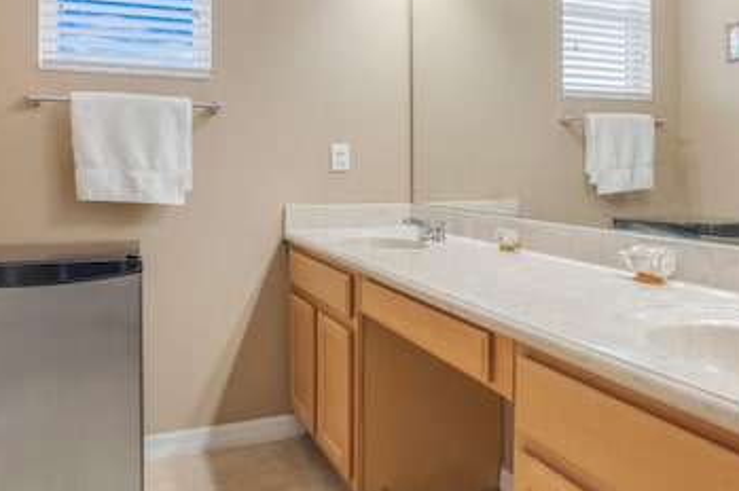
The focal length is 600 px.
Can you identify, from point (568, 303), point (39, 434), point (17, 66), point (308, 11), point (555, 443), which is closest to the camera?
point (555, 443)

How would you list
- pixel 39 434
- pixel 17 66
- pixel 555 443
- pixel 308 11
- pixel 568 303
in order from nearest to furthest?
pixel 555 443 < pixel 568 303 < pixel 39 434 < pixel 17 66 < pixel 308 11

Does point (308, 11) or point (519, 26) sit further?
point (308, 11)

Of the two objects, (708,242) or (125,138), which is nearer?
(708,242)

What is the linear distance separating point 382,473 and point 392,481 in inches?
2.0

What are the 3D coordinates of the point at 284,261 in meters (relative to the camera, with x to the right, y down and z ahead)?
(-0.35, 0.05, 2.47)

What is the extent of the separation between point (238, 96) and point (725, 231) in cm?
170

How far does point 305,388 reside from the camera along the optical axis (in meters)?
2.32

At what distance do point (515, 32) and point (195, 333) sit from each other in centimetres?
161

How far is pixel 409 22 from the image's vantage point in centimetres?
256

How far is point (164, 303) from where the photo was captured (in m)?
2.31

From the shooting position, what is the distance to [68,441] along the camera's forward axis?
1.70 meters

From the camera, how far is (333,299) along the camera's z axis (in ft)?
6.54

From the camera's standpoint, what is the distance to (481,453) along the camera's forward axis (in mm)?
2085

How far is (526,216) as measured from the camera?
1.98m

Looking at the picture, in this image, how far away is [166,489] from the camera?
2.14 metres

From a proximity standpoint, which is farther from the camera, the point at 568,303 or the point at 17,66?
the point at 17,66

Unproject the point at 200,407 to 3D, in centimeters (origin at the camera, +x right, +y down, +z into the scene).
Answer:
(-66, 61, 241)

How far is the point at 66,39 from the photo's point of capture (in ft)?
6.81

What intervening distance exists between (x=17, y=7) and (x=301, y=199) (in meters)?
1.22

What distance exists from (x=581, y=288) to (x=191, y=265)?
1502mm

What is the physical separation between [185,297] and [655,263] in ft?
5.42

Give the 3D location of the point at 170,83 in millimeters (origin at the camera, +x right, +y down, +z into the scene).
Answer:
(-751, -615, 2211)
